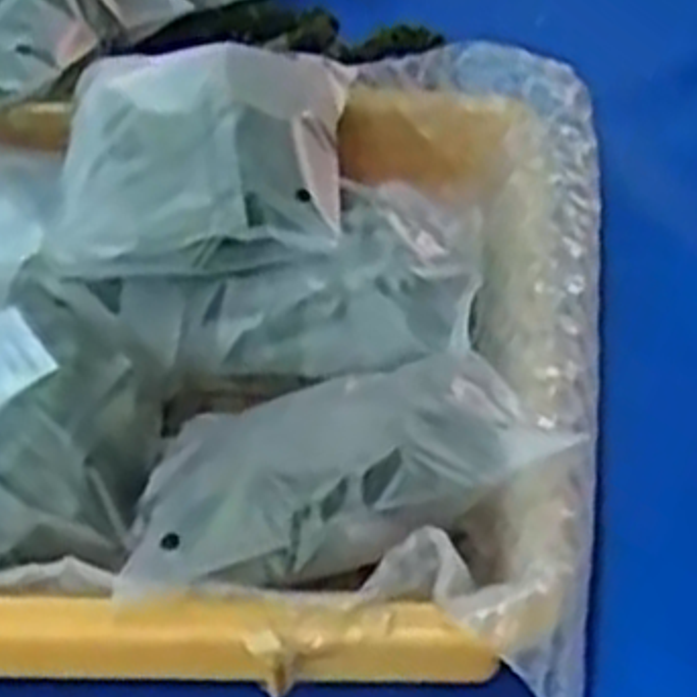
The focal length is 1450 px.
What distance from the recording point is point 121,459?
43.2 centimetres

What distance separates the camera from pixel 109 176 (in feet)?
1.564

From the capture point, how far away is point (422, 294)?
1.561 feet

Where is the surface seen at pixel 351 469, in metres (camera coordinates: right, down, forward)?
(0.001, 0.032, 0.391)

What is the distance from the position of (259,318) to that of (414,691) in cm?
13.4

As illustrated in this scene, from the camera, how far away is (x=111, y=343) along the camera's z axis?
44.9cm

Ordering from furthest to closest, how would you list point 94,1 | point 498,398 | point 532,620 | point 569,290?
1. point 94,1
2. point 569,290
3. point 498,398
4. point 532,620

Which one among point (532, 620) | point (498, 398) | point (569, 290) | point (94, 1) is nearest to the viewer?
point (532, 620)

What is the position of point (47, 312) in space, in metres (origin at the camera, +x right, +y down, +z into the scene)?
(-0.092, -0.011, 0.454)

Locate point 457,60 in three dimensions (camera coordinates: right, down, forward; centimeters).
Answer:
(4.3, -11.3, 56.6)

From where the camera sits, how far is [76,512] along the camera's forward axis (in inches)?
16.64

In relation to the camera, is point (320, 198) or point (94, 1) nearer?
point (320, 198)

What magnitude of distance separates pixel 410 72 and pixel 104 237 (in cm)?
14.9

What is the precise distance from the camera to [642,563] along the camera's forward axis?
440 millimetres

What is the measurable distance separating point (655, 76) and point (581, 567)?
338mm

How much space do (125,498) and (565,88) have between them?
0.785 ft

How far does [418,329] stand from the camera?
47.6cm

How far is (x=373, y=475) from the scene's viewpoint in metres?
0.390

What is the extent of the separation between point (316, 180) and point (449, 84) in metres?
0.115

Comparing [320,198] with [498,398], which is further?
[320,198]

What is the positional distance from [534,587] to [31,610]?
5.21 inches

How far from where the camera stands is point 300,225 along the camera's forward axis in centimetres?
45.9

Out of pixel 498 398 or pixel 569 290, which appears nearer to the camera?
pixel 498 398
